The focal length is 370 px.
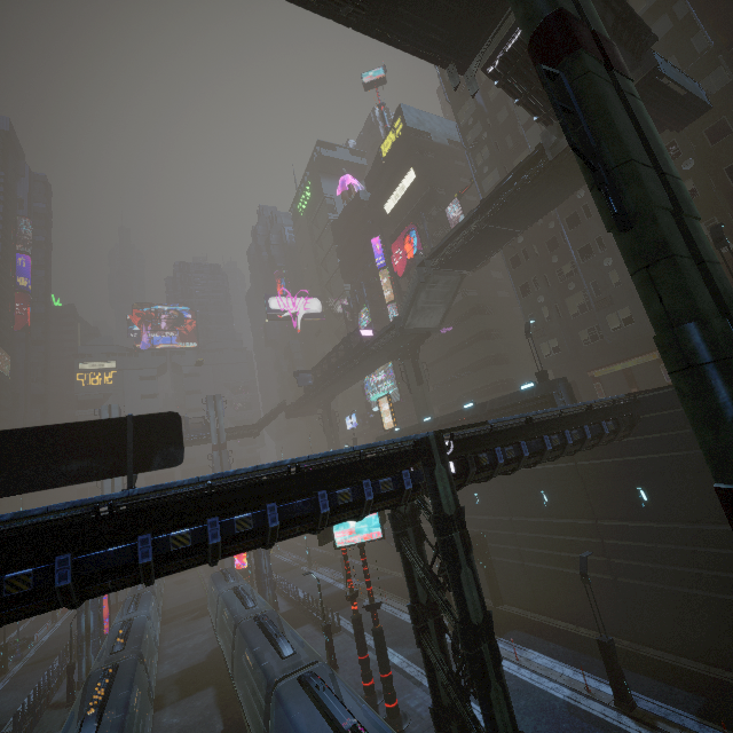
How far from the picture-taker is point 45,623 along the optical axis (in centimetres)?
4928

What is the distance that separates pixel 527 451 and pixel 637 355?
2058cm

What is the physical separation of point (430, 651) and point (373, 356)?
109 feet

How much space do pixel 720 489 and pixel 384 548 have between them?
131 feet

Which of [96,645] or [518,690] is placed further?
[96,645]

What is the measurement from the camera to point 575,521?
830 inches

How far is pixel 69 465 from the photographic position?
11930mm

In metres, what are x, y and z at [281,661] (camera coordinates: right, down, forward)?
(-4.20, 14.52, 18.05)

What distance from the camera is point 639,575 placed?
1831cm

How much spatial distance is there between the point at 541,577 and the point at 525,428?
15.6m

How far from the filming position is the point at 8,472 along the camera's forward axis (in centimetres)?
1123

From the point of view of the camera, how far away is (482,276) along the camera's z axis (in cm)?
4625

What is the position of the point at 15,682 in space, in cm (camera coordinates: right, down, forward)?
(-3017, 2712, 3150)

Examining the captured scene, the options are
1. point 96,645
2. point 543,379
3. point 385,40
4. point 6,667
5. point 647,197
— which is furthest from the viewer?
point 6,667

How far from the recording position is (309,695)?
11750mm

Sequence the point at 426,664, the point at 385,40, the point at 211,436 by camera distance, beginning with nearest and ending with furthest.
the point at 426,664 → the point at 385,40 → the point at 211,436

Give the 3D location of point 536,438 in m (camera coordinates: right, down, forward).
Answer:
(6.67, 2.81, 14.37)

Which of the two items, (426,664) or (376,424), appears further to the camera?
(376,424)

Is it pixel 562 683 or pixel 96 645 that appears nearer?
pixel 562 683

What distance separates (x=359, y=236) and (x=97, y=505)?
199ft

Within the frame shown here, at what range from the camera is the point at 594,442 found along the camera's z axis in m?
16.1

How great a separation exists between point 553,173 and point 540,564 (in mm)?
24680

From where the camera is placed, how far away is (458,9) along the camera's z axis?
15.7 meters
